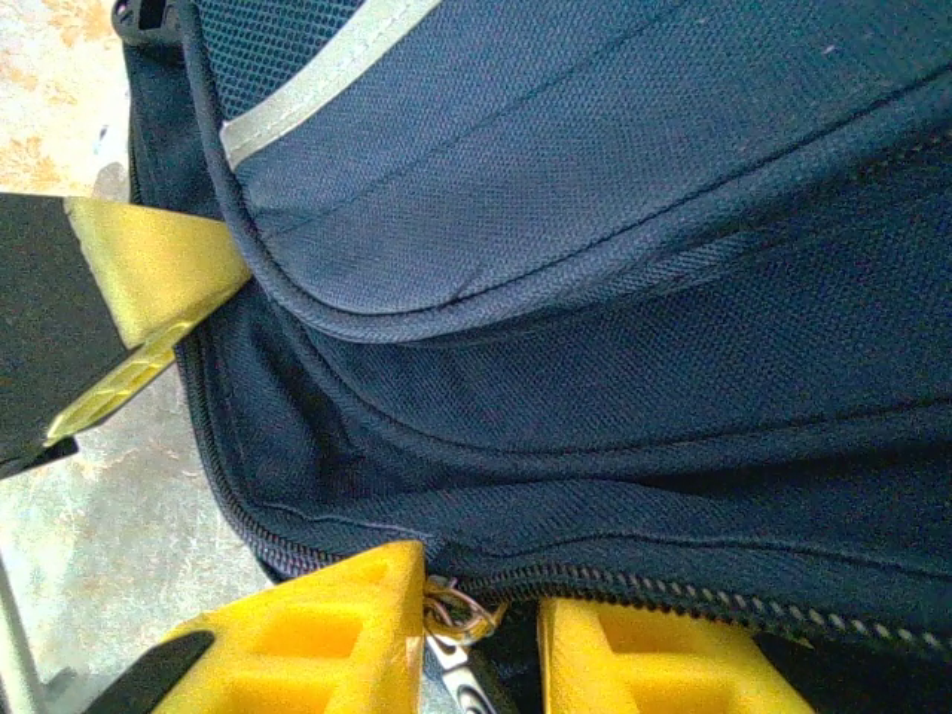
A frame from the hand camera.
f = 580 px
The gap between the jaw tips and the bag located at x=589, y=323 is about 4 cm.
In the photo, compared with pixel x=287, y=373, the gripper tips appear lower.
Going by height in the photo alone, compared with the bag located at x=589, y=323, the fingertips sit lower.
